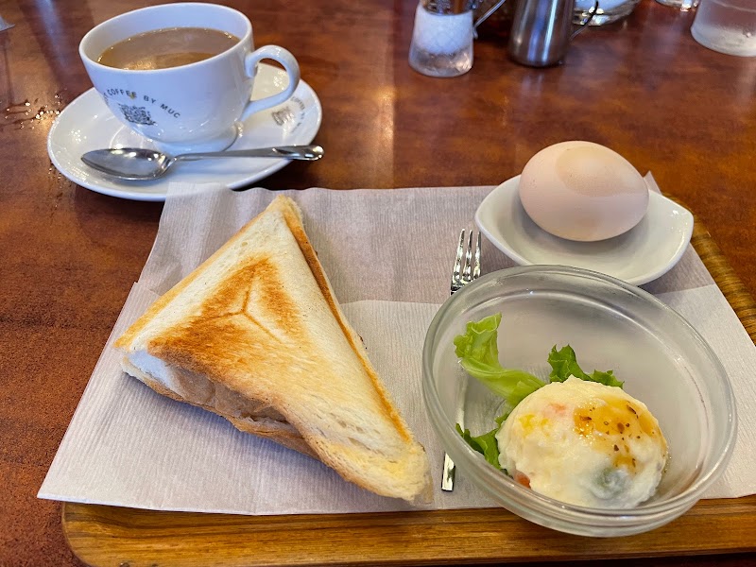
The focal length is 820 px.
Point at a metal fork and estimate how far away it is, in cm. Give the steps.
Pixel: (458, 282)
Endpoints: (447, 491), (470, 231)
Span in the image = √((470 − 447)² + (491 − 231)²) = 261 px
True span ≈ 11.7 cm
Distance from the camera = focal length × true span / span in the image = 820 × 11.7 / 261 = 36.8 cm
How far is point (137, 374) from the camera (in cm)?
31.9
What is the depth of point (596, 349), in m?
0.339
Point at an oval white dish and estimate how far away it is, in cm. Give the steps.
Pixel: (600, 255)
Endpoints: (475, 223), (685, 248)
Span in the image = √((685 − 475)² + (248 − 223)²) = 211 px
True span ≈ 9.8 cm
Distance from the camera = focal length × true span / span in the image = 820 × 9.8 / 211 = 38.1 cm
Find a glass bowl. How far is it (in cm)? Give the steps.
Pixel: (595, 345)
Endpoints: (431, 322), (731, 444)
Span in the image = √((731 − 431)² + (444 − 322)²) = 324 px
True span ≈ 12.7 cm
Distance from the camera = focal length × true span / span in the image = 820 × 12.7 / 324 = 32.1 cm
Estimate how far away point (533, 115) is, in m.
0.493
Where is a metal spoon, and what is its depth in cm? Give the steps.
Pixel: (163, 161)
Endpoints: (85, 163), (321, 151)
Span in the image = √((321 − 85)² + (163 − 151)²) = 236 px
True span ≈ 11.9 cm
Distance from the camera = focal length × true span / span in the image = 820 × 11.9 / 236 = 41.3 cm
